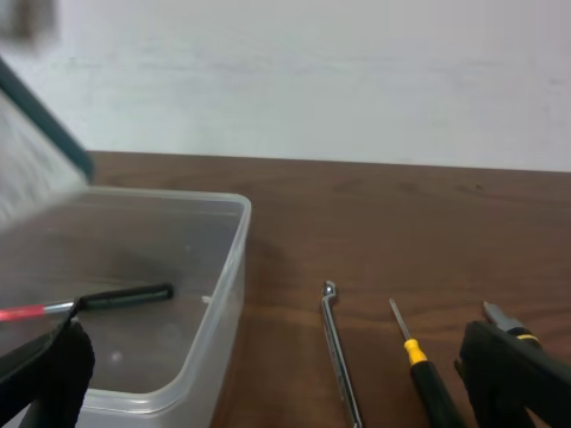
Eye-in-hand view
How far does the hand need to go straight ahead to be even with the container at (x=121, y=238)?
1) 5 inches
2) 9 inches
2

To aim at the fat black-and-yellow screwdriver, must I shift up or down in what my camera sees?
1) down
2) up
1

Estimate the left/right move needed to align the gripper with the fat black-and-yellow screwdriver.
1) left 4 inches
2) right 4 inches
2

From the wrist camera, does the container show up left or right of the gripper?
1) right
2) left
2

How much further along its pointing direction must the tool tip go to reach the level of the fat black-and-yellow screwdriver?
1) 4 inches
2) 2 inches
3) 8 inches
4) 1 inch
1

